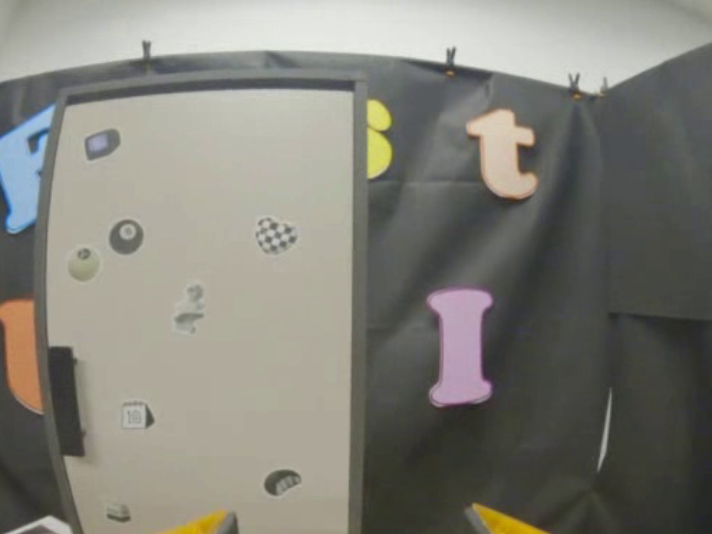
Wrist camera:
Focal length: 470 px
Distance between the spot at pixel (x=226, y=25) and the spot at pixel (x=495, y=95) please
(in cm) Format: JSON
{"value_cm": 83.3}
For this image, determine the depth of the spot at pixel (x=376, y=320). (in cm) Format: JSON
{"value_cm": 113.6}
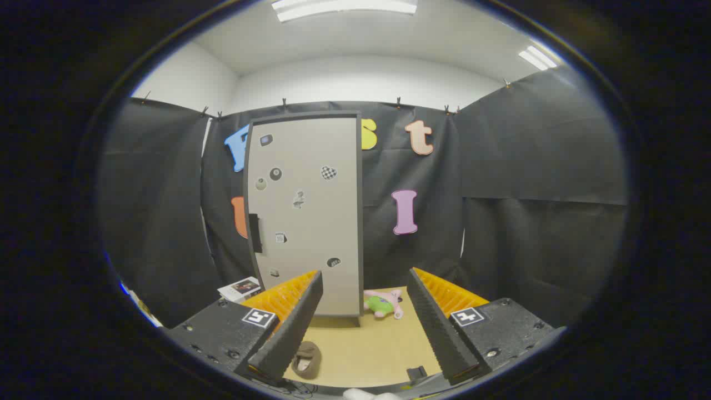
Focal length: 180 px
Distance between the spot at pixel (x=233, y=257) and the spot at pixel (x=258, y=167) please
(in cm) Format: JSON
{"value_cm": 102.5}
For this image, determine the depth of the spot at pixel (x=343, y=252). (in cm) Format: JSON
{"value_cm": 56.1}
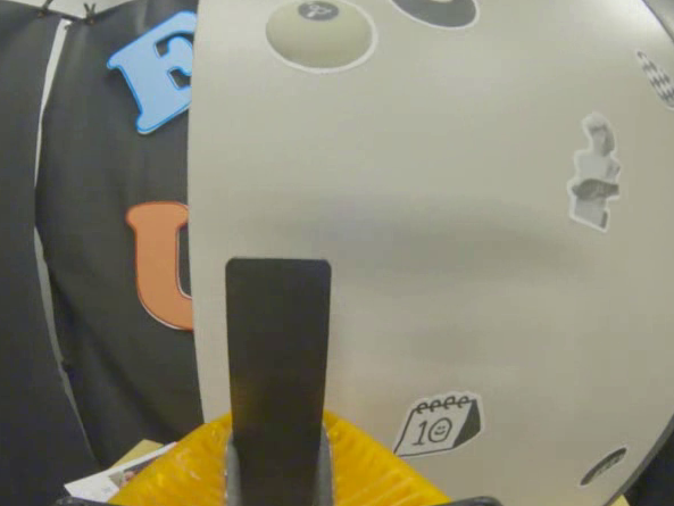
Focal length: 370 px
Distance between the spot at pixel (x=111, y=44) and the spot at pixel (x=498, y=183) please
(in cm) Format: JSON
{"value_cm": 118.1}
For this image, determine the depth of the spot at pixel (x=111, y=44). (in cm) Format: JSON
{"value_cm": 79.3}
